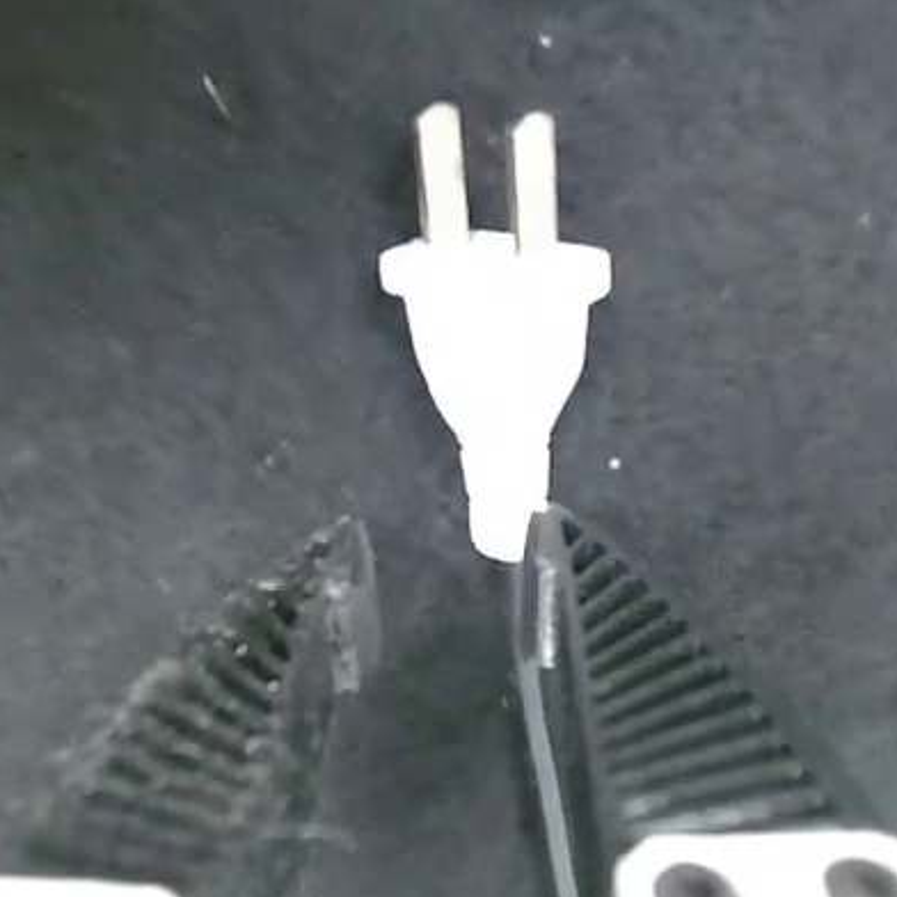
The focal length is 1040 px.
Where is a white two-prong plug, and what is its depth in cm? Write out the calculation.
Pixel: (497, 342)
Edges: (404, 305), (585, 354)
Size in the image = sqrt((585 - 404)**2 + (354 - 305)**2) = 188 px
Physical size ~ 2.3 cm
Distance from the camera = focal length * physical size / size in the image = 1040 * 2.3 / 188 = 12.7 cm
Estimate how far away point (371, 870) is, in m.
0.150
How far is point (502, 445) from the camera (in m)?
0.128
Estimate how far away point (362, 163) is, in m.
0.120
